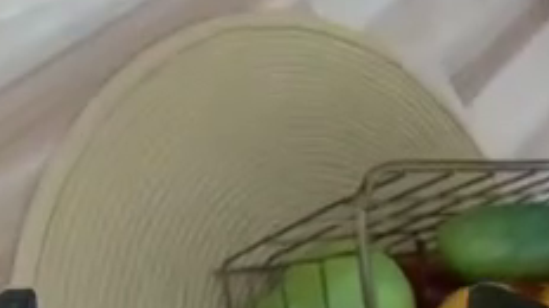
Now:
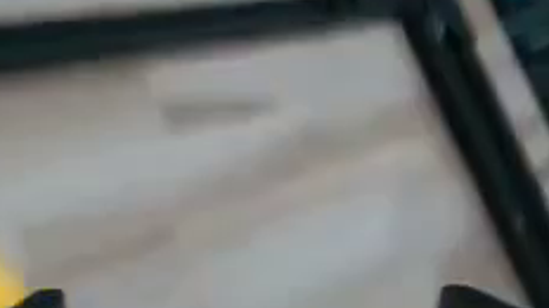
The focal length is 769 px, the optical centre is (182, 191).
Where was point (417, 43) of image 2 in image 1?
out of view
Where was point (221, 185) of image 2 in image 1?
out of view
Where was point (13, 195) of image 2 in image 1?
out of view
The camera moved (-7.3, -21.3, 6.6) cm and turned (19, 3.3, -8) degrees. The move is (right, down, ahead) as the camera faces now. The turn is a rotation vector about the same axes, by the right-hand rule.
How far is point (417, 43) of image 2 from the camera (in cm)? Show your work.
Same point in image 1: out of view, so can't triangulate
Depth: about 64.4 cm
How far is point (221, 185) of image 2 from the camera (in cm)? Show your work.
Same point in image 1: out of view, so can't triangulate
Depth: about 43.9 cm
